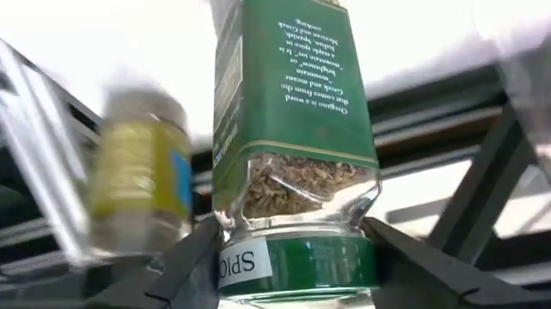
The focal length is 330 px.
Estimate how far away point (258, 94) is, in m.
0.086
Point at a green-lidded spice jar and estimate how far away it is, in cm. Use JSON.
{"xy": [297, 186], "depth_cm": 8.2}
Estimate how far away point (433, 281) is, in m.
0.067
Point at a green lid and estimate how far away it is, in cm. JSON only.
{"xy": [311, 267], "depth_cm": 7.5}
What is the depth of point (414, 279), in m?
0.073
